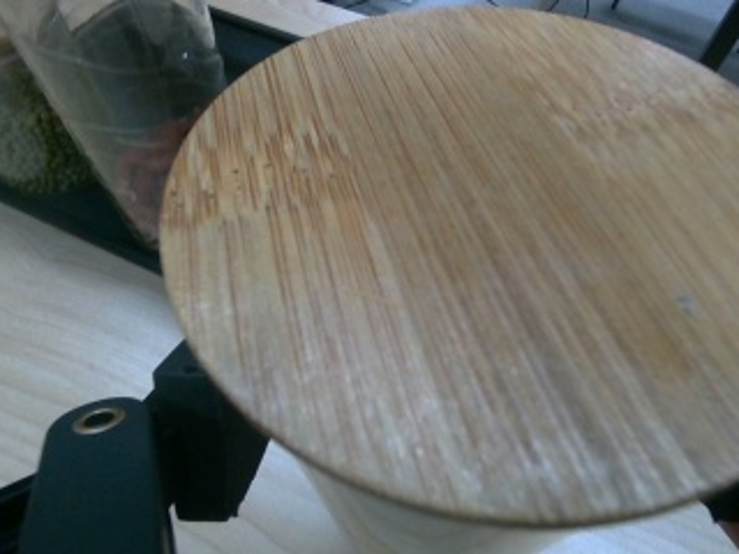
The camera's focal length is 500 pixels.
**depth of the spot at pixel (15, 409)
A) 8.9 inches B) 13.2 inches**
A

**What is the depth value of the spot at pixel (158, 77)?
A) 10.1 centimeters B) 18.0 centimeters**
B

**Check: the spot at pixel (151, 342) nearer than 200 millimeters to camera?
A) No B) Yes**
A

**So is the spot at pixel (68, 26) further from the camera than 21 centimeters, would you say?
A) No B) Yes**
A

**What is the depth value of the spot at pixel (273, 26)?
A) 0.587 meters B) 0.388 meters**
B

